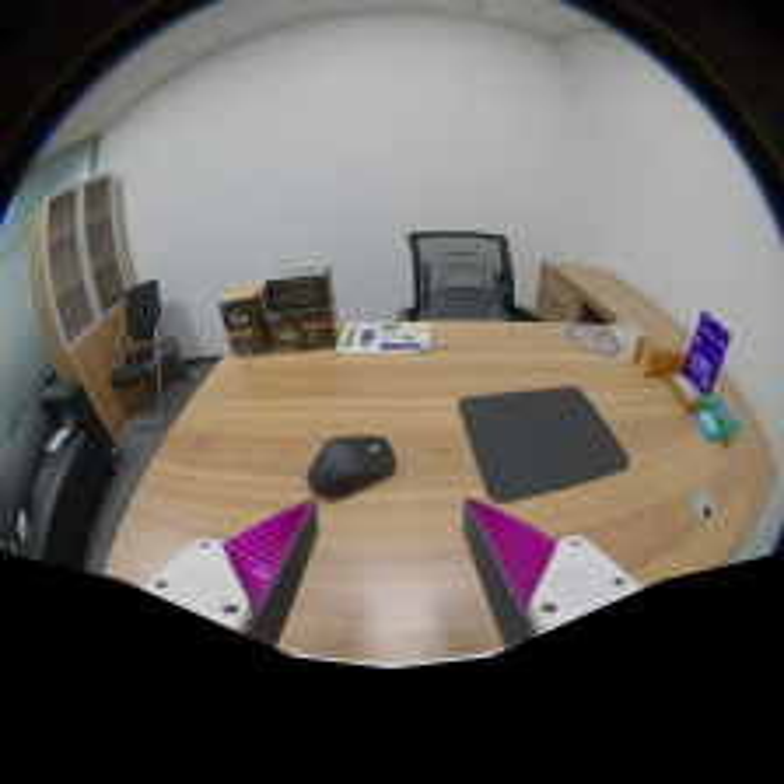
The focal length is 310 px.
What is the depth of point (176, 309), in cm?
184.3
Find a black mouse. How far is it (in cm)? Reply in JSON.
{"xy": [344, 467], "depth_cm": 35.7}
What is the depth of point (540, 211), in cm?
144.1
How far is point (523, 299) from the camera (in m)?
1.788
